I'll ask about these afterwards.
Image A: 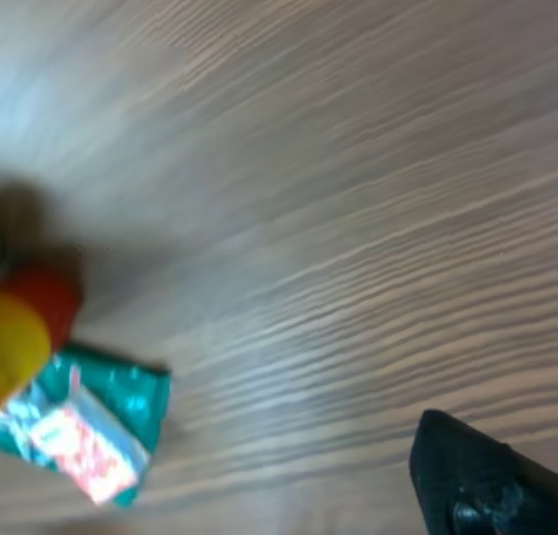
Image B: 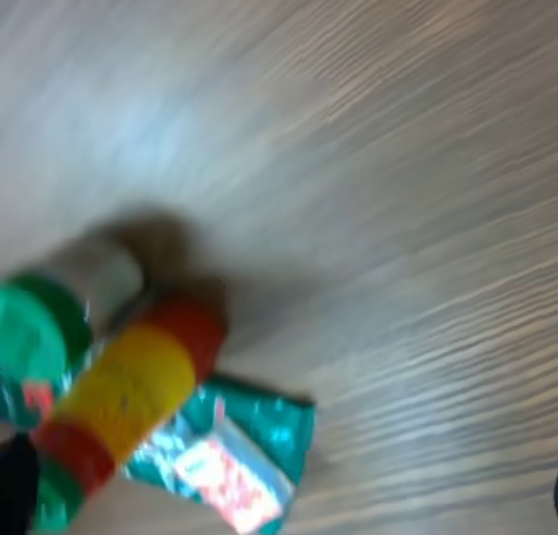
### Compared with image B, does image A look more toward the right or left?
right

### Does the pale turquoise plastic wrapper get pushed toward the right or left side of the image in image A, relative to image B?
left

